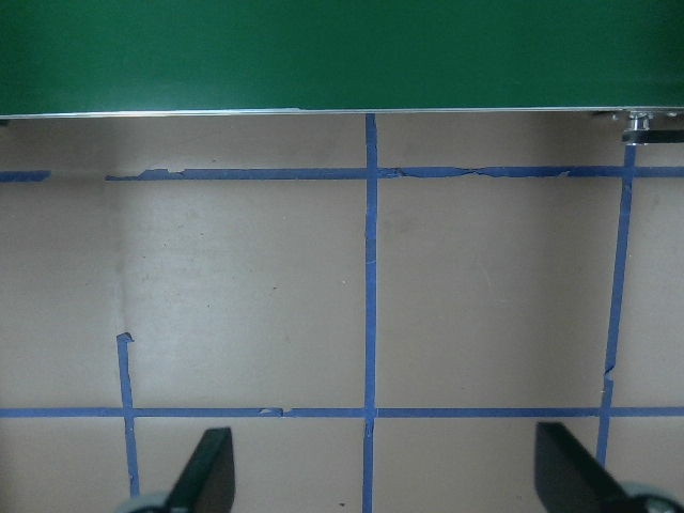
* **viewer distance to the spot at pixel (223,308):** 486 millimetres
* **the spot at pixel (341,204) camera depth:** 467 millimetres
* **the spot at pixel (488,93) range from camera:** 379 millimetres
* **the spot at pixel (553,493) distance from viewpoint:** 132 millimetres
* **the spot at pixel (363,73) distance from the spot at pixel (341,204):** 129 millimetres
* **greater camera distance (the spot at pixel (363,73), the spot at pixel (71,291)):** the spot at pixel (71,291)
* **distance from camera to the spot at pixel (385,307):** 484 millimetres
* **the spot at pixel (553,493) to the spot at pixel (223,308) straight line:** 395 millimetres
